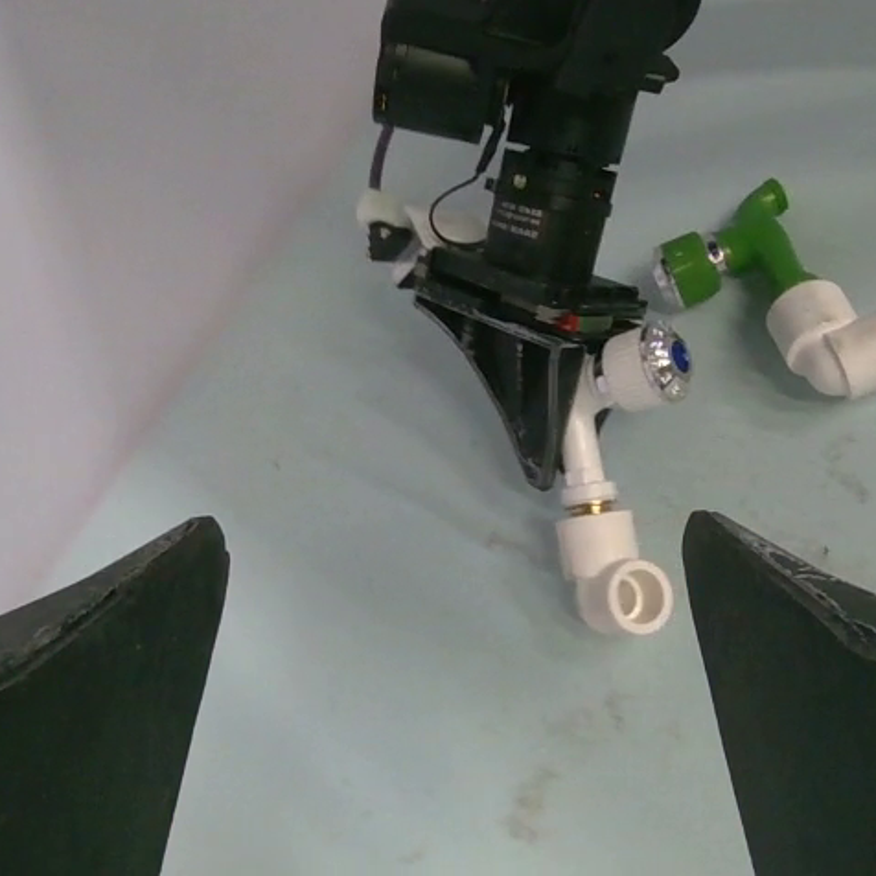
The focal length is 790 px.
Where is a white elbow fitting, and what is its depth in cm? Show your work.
Pixel: (852, 352)
Opposite edges: (813, 280), (869, 392)
Apparent span = sqrt((869 - 813)**2 + (392 - 280)**2) = 125 px
True span ~ 6.0 cm
Depth = focal length * true span / apparent span = 790 * 6.0 / 125 = 37.9 cm
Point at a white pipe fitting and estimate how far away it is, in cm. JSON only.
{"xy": [641, 380], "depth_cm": 35.4}
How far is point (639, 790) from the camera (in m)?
0.347
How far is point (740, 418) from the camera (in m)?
0.404
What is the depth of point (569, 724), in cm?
37.9
